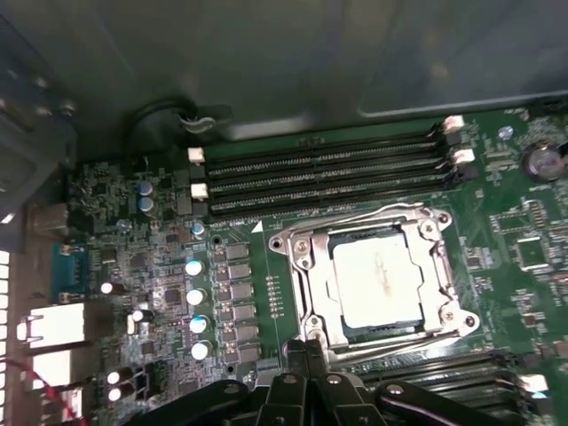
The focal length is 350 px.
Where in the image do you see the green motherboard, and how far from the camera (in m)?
(161, 266), 0.187 m

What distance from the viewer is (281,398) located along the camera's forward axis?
94mm

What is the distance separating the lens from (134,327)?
0.177m

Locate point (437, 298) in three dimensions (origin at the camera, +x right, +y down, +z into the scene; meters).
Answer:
(0.079, 0.042, 0.179)

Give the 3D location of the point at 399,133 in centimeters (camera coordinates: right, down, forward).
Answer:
(6.8, -5.0, 20.7)

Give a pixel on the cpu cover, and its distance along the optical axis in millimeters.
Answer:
(306,266), 184 millimeters

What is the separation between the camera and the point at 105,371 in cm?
17.4

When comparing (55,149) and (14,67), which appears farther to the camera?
(55,149)

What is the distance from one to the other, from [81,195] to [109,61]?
90mm

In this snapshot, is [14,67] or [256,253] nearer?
[14,67]

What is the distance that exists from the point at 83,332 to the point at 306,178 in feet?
0.435

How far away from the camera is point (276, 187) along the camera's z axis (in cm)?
19.7

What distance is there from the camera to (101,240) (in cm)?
19.1

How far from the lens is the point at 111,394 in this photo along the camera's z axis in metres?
0.161

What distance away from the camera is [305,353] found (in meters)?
0.137

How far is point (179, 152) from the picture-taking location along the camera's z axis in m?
0.203

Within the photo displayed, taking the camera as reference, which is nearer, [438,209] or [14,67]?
[14,67]

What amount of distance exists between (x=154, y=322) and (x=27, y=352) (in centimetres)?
5.4

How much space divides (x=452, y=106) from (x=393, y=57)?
0.070 m
